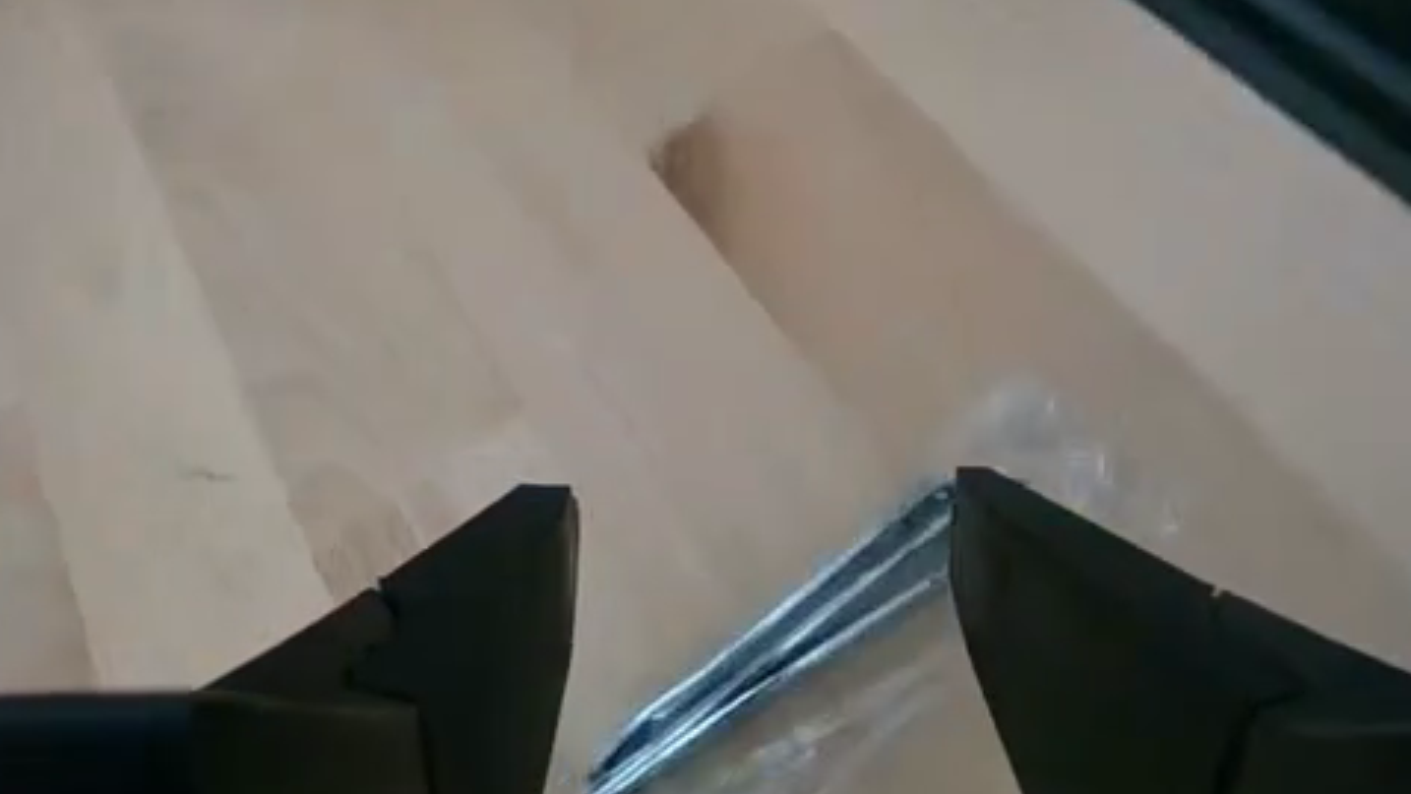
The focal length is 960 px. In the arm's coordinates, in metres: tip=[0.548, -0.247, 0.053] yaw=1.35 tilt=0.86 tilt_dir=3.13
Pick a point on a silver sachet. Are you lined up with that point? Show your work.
Silver sachet: pixel (819, 644)
Spot straight below the gripper: (811, 593)
Error right in the image ≈ 0.001 m
Error up in the image ≈ -0.008 m
Image right, in the arm's axes = (cos(yaw), sin(yaw)) = (cos(1.35), sin(1.35)) = (0.219, 0.976)
Image up, in the arm's axes = (-sin(yaw), cos(yaw)) = (-0.976, 0.219)
Move = error right × image right + error up × image up = 0.001 × (0.219, 0.976) + (-0.008) × (-0.976, 0.219) = (0.008, -0.001) m
Target = tip + move = (0.548, -0.247) + (0.008, -0.001) = (0.556, -0.248) m
Distance to move = √(0.008² + (-0.001)²) = 0.008 m
Lined up (within 0.02 m)? 0.008 < 0.02, so yes
